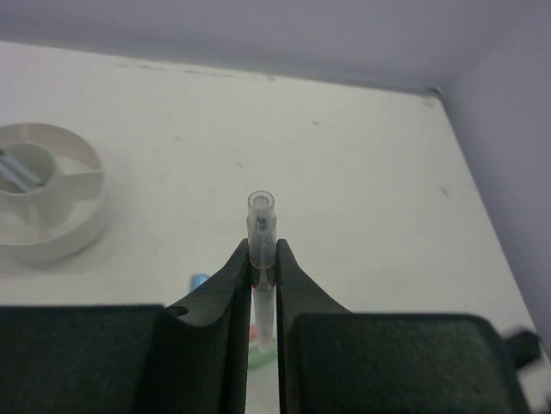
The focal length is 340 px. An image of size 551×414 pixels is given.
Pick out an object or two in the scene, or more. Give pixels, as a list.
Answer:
- white divided tub (60, 228)
- thin pen (262, 220)

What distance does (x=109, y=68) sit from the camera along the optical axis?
558mm

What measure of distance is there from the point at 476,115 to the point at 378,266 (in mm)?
482

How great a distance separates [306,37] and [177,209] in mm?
409

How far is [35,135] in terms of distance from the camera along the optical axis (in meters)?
0.386

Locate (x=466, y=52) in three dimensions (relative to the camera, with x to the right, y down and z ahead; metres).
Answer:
(0.412, -0.350, 0.739)

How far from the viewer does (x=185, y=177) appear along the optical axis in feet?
1.716

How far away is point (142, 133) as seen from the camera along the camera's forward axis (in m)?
0.529

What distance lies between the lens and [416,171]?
703mm

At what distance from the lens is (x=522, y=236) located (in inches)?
27.05

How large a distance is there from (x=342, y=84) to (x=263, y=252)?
27.53 inches

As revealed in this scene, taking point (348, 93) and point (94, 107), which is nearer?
point (94, 107)

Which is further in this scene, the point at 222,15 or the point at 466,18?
the point at 466,18

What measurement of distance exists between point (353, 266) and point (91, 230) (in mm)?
388

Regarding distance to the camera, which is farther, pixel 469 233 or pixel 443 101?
pixel 443 101

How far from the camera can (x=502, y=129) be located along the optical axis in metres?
0.727

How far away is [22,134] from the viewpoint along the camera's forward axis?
0.380 m

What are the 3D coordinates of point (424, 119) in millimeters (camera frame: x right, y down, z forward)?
(336, -212, 785)
